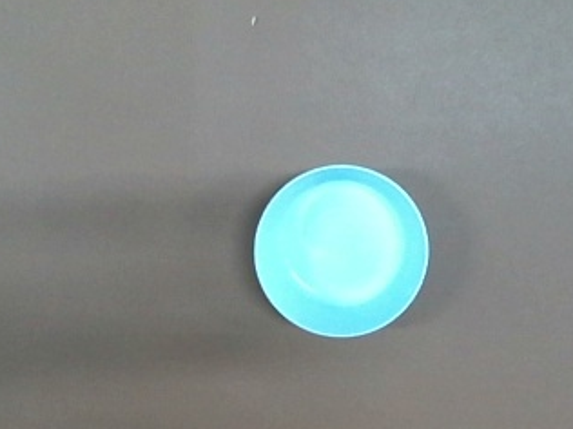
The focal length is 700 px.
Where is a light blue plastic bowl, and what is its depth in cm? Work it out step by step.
Pixel: (341, 239)
Edge pixels: (280, 190), (402, 312)
Apparent span = √((402 − 280)² + (312 − 190)²) = 173 px
Real span ≈ 12.1 cm
Depth = focal length × real span ÷ apparent span = 700 × 12.1 ÷ 173 = 49.0 cm
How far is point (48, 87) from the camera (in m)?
0.506
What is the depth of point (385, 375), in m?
0.543
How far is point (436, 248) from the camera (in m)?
0.516
